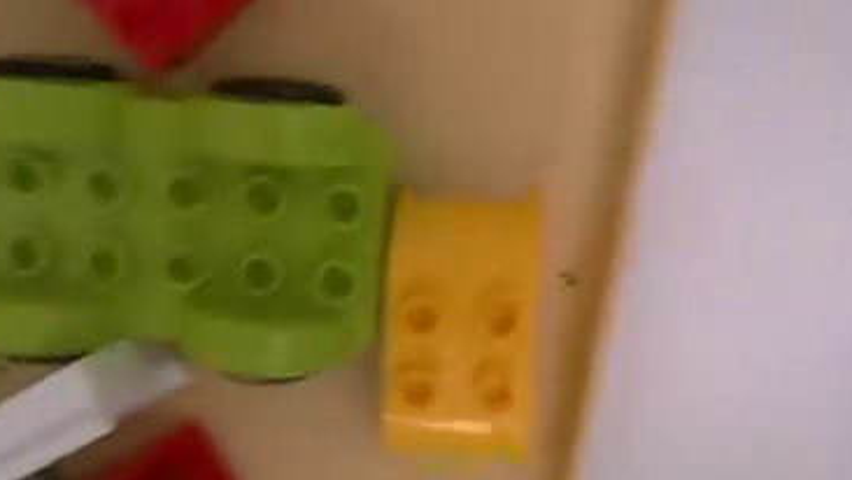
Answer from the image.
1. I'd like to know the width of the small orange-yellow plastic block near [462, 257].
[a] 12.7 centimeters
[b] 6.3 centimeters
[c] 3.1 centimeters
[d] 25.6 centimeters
c
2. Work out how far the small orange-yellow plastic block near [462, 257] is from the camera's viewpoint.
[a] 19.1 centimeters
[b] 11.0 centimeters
a
